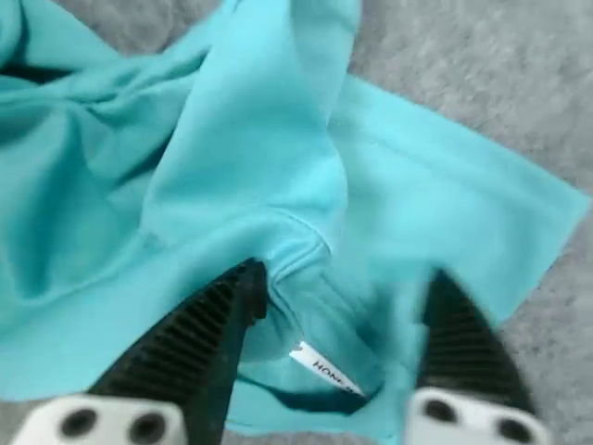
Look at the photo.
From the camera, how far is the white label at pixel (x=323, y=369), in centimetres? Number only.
17
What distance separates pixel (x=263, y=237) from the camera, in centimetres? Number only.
15
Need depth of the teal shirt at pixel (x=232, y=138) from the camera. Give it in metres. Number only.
0.13
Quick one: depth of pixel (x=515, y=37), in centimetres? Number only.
14
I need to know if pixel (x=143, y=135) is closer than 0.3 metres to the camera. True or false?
True
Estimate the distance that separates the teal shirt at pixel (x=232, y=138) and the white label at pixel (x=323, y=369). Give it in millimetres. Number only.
97
